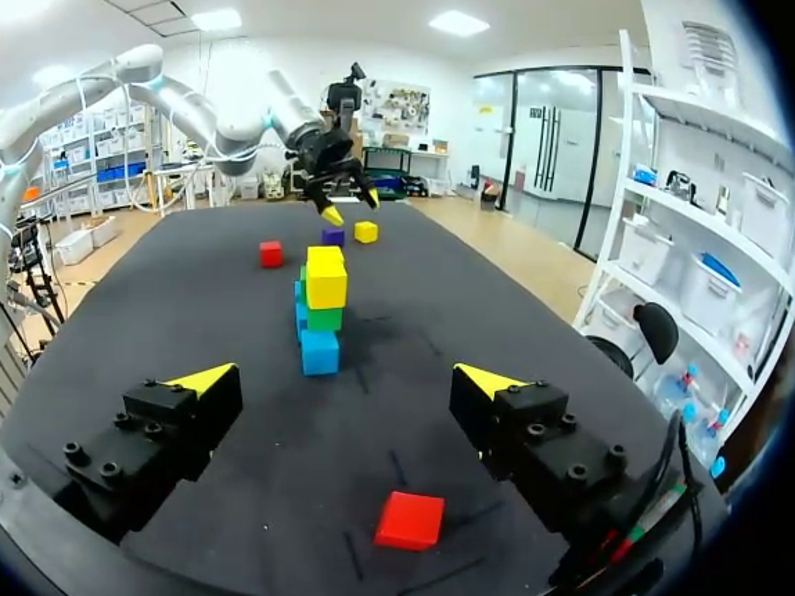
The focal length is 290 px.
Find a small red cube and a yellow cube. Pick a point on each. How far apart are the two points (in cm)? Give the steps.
Small red cube: at (272, 251), depth ≈ 42.1 cm
Yellow cube: at (327, 276), depth ≈ 22.6 cm
Gap in the image plane ≈ 10.7 cm
Depth gap = 42.1 - 22.6 = 19.5 cm
Distance = √(gap in the image plane² + depth gap²) = √(10.7² + 19.5²) = 22.2 cm
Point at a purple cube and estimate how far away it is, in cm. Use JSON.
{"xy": [334, 234], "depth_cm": 49.7}
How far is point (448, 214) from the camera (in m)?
3.642
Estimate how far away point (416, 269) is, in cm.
44.9
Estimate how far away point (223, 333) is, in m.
0.282
